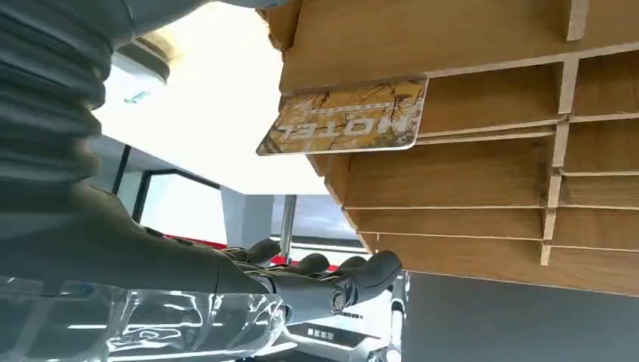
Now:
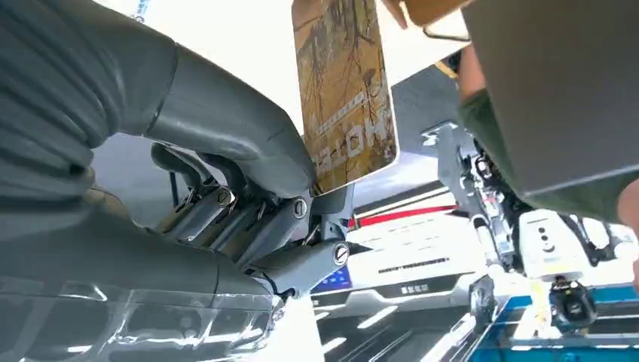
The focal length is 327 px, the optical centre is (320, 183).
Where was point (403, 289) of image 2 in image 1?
[309, 331]
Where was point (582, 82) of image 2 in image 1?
[473, 338]
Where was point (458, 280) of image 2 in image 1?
[362, 341]
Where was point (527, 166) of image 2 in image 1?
out of view
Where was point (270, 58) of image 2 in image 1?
[250, 147]
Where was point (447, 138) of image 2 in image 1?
hidden
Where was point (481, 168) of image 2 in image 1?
hidden
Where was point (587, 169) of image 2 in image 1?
out of view
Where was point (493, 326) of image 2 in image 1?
out of view
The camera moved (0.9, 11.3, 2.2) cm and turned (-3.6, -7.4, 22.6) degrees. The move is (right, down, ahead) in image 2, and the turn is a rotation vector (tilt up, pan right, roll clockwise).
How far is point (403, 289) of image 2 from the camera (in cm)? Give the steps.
Same point in image 1: (309, 331)
Lens distortion: small
Corrected for the turn = (309, 331) rotated by (3.6, 7.4, -22.6) degrees = (403, 294)
Parallax in y = 294 - 289 = 5 px, too small to triangulate
Estimated depth ≈ 789.5 cm
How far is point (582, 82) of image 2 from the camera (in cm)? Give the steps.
Same point in image 1: (473, 338)
Lens distortion: small
Corrected for the turn = (473, 338) rotated by (3.6, 7.4, -22.6) degrees = (571, 243)
Parallax in y = 243 - 82 = 161 px
Pixels from centre = 243 - 183 = 60 px
Depth = (focal length · move down - pixels from centre · move ahead) / parallax = (327 · 11.3 - 60 · 2.2) / 161 = (3695.1 - 132) / 161 = 3563.1 / 161 = 22.1 cm
